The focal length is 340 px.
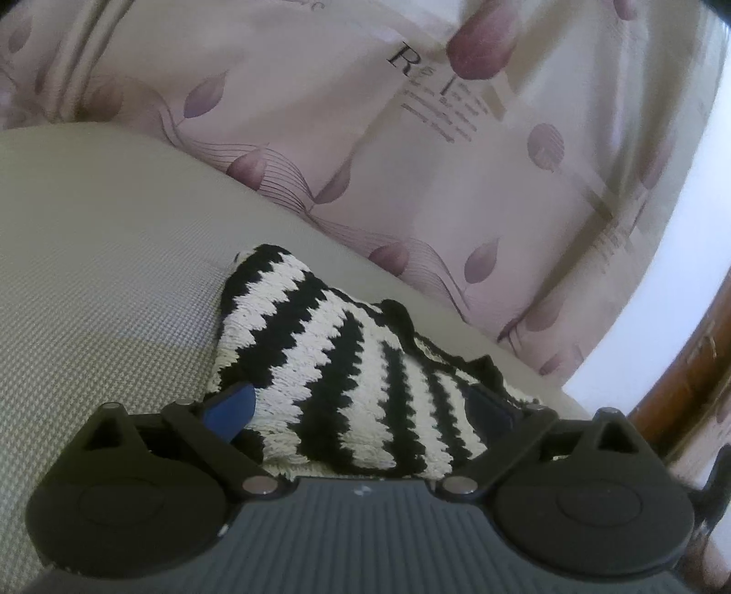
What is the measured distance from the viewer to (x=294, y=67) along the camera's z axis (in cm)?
38.8

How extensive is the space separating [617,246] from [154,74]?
0.844 m

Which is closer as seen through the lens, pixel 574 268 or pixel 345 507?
pixel 345 507

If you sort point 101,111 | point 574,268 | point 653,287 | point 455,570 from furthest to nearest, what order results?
point 653,287 > point 574,268 > point 101,111 > point 455,570

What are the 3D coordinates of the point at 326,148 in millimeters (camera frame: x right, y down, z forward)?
(-47, -220, 430)

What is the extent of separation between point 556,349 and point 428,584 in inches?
27.25

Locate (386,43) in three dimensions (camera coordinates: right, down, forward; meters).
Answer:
(0.036, -0.375, 0.373)

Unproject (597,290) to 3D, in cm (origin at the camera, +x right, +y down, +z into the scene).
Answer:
(45.9, -3.5, 54.5)

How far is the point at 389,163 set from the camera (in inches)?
17.21

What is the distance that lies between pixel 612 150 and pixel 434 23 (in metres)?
0.368

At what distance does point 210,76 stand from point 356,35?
22.0 centimetres

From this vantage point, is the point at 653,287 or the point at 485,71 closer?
the point at 485,71

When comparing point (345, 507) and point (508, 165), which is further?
point (508, 165)

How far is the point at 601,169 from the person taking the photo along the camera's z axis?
45.4 centimetres

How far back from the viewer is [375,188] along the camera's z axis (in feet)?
1.494

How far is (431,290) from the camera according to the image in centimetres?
55.7

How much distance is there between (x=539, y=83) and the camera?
0.384 metres

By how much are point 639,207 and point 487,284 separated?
36.8cm

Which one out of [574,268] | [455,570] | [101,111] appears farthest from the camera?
[574,268]

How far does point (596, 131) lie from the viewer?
420mm

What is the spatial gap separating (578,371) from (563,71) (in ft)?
2.047

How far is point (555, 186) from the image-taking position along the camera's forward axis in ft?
1.558

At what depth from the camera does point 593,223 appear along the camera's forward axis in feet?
1.514
